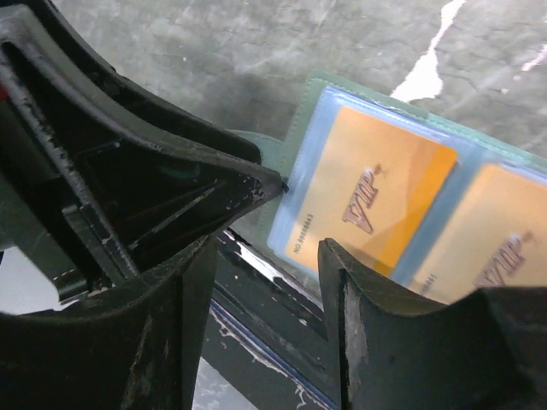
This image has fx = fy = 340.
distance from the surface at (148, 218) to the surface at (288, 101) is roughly 9.4 centimeters
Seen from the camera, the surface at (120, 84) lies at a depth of 13.5 centimeters.
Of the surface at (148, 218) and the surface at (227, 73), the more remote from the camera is the surface at (227, 73).
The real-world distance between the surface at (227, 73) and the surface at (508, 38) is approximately 13.4 centimeters.
